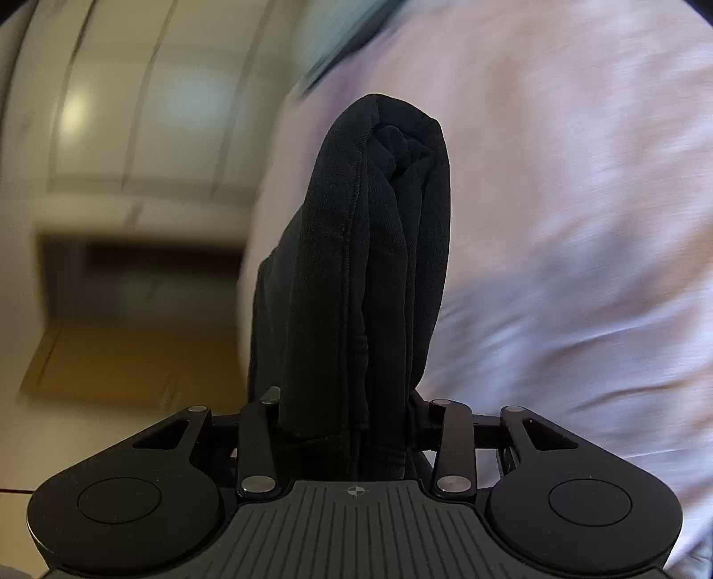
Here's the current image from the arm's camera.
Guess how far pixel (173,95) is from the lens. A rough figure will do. around 1364 millimetres
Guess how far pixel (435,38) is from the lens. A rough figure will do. around 389 millimetres
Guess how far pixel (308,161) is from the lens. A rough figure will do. around 638 millimetres
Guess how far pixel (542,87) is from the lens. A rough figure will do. around 230 millimetres
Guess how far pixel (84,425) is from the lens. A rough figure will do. around 1197 millimetres
